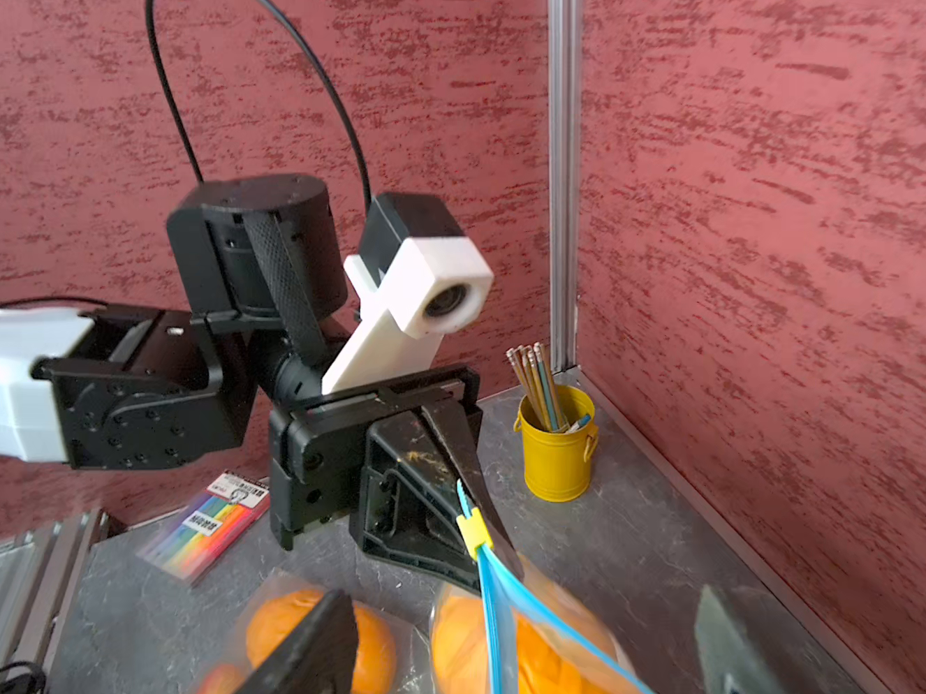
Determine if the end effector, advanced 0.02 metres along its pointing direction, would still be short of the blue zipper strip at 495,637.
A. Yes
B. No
A.
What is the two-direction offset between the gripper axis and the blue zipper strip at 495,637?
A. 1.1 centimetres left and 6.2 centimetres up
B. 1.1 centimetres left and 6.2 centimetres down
B.
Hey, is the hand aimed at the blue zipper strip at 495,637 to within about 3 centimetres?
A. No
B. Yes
A.
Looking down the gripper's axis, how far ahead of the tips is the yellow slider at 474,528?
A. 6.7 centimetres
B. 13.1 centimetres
A.
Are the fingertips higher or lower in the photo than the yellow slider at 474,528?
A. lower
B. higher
A.
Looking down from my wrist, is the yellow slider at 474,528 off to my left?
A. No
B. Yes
B.
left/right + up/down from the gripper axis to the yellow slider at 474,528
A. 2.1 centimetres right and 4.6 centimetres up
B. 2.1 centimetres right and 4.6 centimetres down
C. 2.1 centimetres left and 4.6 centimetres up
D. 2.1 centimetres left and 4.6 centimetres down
D.
